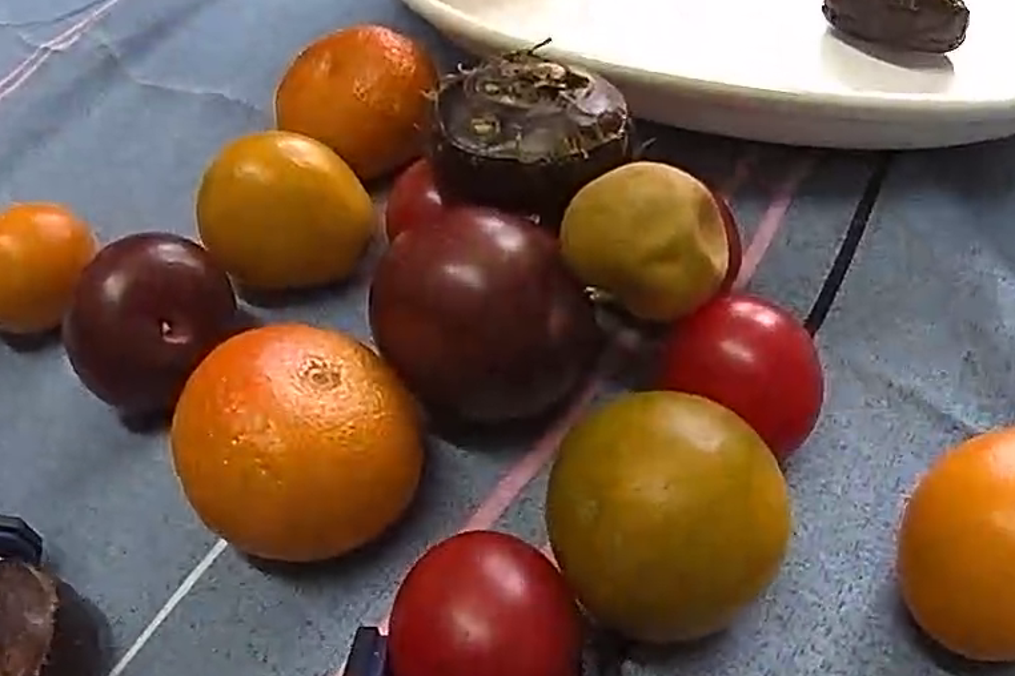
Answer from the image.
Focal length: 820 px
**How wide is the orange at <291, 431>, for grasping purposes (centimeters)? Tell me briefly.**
I'd say 4.3 cm.

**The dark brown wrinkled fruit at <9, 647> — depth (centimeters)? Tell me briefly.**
I'd say 12.2 cm.

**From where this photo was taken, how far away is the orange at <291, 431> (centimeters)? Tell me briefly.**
I'd say 12.7 cm.

